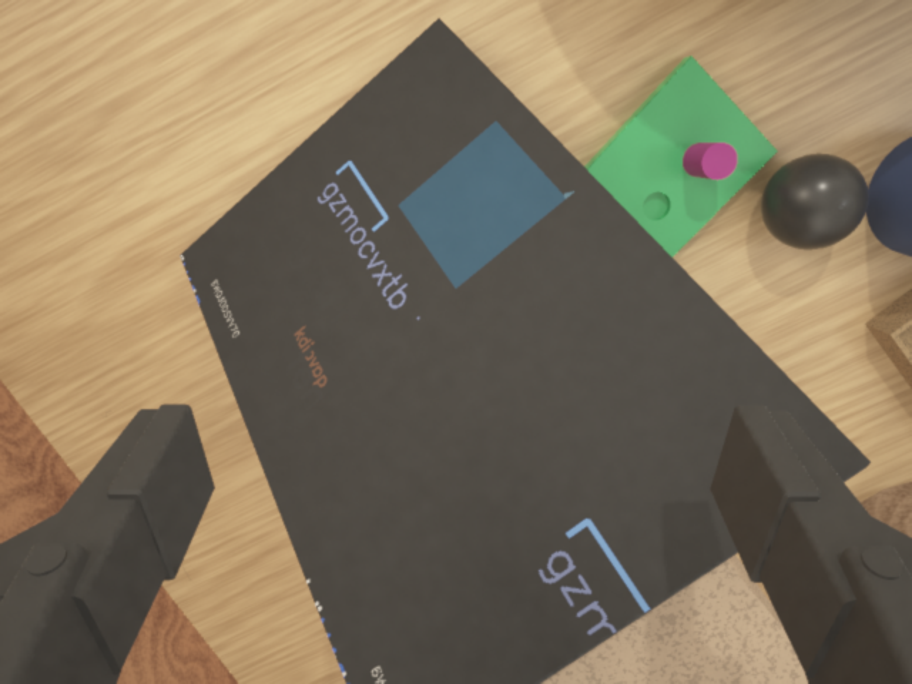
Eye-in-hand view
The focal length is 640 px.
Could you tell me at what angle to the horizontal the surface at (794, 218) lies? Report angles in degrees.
50

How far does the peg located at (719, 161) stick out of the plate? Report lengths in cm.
2.1

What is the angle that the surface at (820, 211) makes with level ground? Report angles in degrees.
22

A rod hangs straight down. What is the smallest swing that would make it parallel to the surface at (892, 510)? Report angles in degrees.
0

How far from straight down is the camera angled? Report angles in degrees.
17

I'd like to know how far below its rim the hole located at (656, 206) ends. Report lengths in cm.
0.4

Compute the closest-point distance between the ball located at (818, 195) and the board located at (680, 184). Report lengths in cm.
0.6

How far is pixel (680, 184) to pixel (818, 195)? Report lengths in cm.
5.2

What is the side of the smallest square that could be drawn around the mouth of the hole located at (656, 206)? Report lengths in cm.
1.2

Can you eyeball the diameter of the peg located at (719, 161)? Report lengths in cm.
1.4

